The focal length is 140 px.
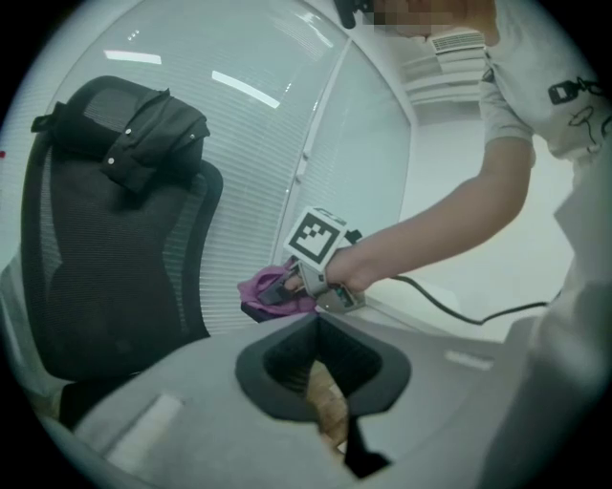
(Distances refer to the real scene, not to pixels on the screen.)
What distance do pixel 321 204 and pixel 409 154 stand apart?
1323 mm

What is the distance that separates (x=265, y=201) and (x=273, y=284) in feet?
1.21

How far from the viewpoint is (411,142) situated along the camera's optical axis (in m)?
1.17

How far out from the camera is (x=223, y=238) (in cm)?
44.5

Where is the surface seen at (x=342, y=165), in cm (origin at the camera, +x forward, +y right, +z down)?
(68.8, 16.6, -39.7)

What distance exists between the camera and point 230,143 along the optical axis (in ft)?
1.27

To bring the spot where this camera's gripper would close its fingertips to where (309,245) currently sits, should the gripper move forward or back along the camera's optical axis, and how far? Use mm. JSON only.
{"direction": "forward", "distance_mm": 73}

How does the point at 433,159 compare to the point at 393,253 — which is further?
the point at 433,159

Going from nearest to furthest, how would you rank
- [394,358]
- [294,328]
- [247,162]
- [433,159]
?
[394,358] → [294,328] → [247,162] → [433,159]

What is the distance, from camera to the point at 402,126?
1026mm

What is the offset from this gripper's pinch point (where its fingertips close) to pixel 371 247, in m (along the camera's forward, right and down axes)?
(0.067, 0.070, -0.046)

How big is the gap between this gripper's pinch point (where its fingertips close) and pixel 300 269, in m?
0.08

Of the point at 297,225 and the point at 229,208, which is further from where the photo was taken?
the point at 229,208

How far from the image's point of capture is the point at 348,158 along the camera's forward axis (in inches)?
27.61

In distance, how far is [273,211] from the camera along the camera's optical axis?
0.54m

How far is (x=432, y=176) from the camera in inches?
45.51

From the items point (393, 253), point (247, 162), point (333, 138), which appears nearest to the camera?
point (393, 253)

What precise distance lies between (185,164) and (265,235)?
0.35 m

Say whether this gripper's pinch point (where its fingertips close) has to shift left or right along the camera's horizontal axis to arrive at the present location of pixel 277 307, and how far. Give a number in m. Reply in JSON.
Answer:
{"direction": "left", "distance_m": 0.066}

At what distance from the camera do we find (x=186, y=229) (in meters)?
0.29

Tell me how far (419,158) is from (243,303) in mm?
2004

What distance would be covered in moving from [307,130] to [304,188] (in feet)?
0.86

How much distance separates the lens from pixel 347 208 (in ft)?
2.52

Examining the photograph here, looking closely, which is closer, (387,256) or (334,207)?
(387,256)

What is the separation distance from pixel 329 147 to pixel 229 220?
550 mm

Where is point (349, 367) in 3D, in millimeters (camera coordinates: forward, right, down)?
(67, 23, 73)

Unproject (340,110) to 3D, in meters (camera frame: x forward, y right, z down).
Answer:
(0.602, 0.160, -0.705)
